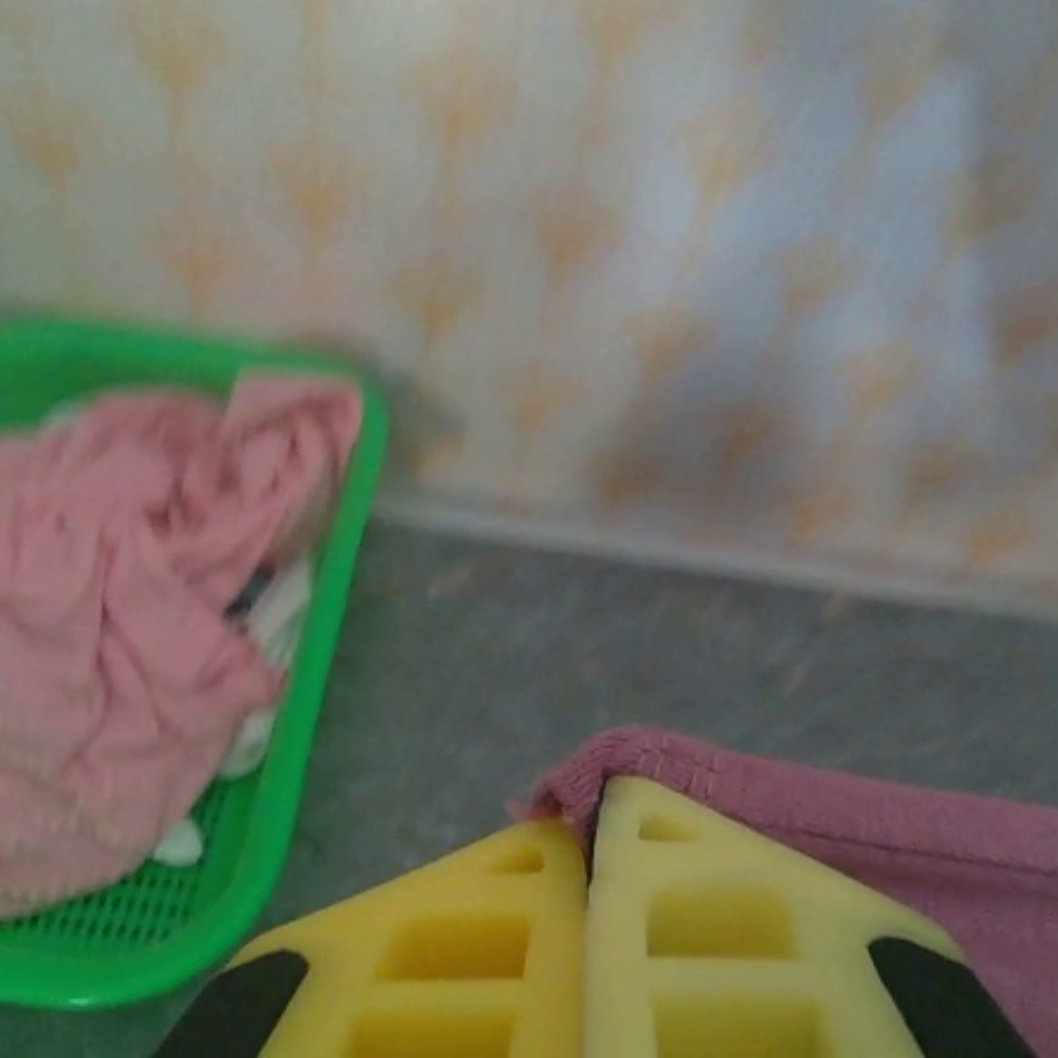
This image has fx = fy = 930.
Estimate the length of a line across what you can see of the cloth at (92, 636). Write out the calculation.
Physical span ≈ 28.5 cm
Endpoints: (41, 904), (139, 390)
Span in pixels = sqrt((139 - 41)^2 + (904 - 390)^2) = 523 px
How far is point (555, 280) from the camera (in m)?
0.55
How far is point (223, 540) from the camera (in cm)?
50.7
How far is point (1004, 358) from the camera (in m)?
0.58
